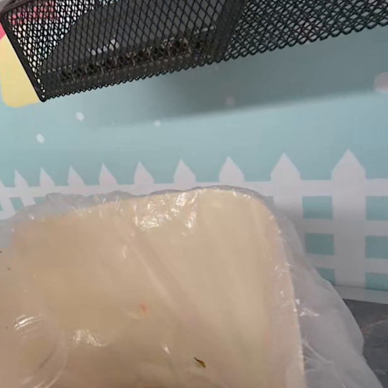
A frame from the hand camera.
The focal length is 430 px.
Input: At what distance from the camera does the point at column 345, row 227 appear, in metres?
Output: Somewhere near 0.595 metres.
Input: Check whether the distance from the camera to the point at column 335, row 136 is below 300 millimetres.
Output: nope
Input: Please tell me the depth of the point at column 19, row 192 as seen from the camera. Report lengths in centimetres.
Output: About 73.0 centimetres.
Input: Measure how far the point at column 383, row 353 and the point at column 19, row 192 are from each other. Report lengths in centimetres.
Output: 56.3 centimetres or so.
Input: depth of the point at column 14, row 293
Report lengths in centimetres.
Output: Somewhere near 29.9 centimetres.
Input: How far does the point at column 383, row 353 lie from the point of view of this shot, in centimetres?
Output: It's about 51.1 centimetres away.
